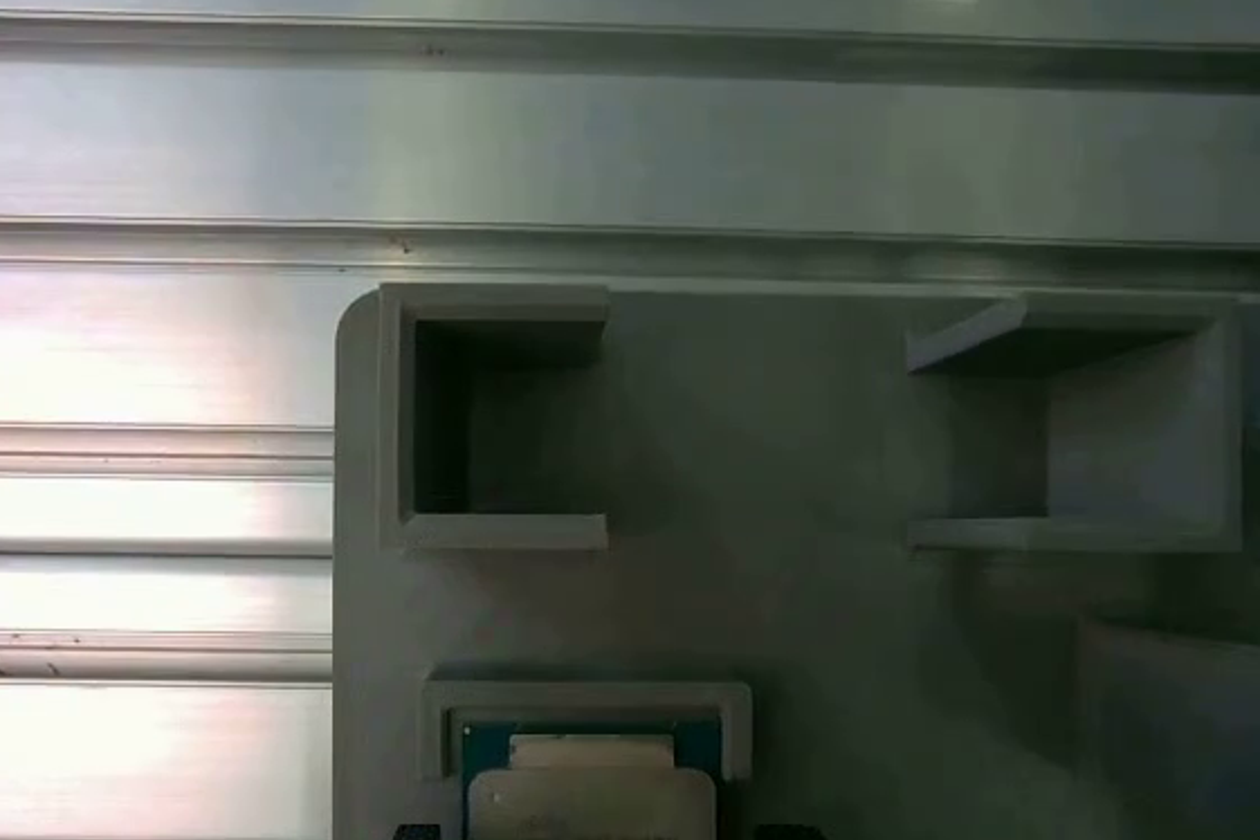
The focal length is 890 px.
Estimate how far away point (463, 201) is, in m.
0.171
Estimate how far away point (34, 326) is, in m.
0.170
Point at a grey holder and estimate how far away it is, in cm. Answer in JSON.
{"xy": [1110, 427], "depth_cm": 14.7}
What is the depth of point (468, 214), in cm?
17.1
